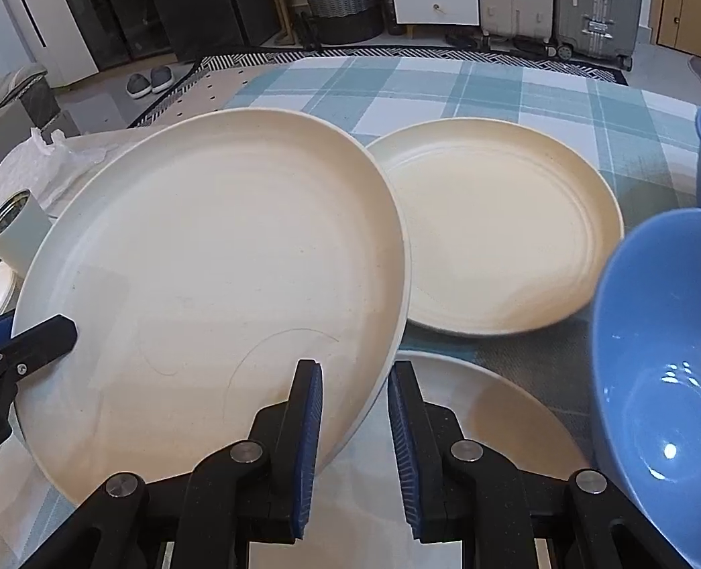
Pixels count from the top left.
In the depth comparison of point (259, 122) and point (651, 19), the closer one is point (259, 122).
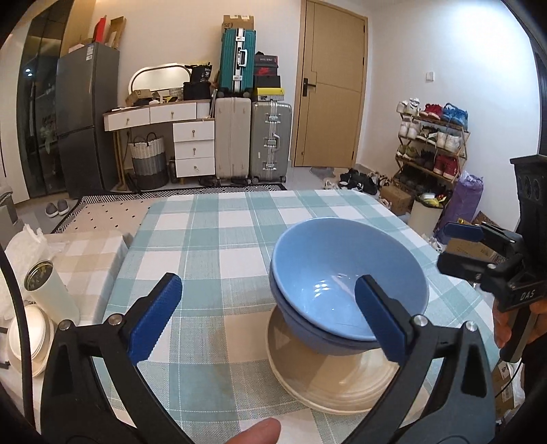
In the depth comparison of point (417, 160) and point (323, 146), the closer one is point (417, 160).
